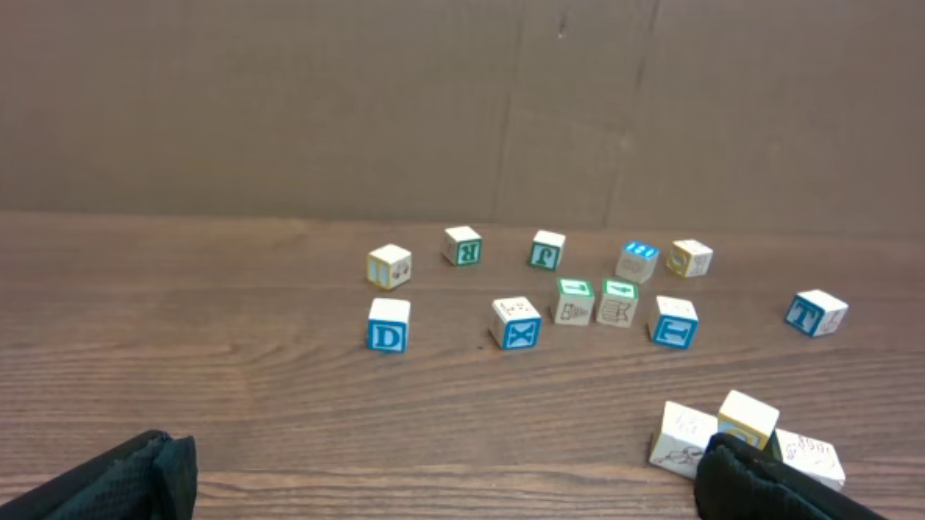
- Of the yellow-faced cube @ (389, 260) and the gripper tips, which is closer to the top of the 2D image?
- The yellow-faced cube @ (389, 260)
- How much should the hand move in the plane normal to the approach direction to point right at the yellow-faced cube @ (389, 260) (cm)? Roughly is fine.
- 4cm left / 11cm down
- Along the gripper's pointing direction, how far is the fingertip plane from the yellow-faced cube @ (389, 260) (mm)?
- Approximately 356mm
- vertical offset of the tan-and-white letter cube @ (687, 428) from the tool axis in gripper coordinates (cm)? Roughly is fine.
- 14cm down
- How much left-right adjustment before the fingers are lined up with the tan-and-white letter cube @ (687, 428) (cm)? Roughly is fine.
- 16cm right
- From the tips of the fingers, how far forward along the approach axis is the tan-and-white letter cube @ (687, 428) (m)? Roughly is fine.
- Approximately 0.16m
